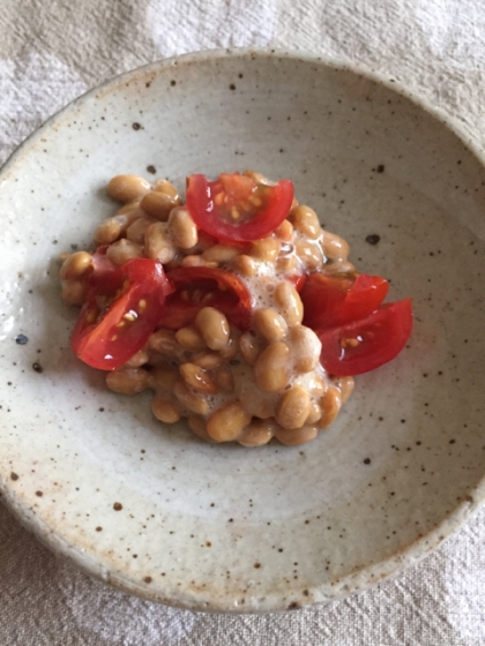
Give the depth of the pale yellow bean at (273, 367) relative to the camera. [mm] 212 mm
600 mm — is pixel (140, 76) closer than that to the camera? Yes
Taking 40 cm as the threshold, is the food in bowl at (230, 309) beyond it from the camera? No
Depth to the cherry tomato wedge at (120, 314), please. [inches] 8.7 in
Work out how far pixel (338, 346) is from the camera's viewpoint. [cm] 22.8 cm
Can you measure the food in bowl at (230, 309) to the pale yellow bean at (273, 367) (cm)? 1.8 cm
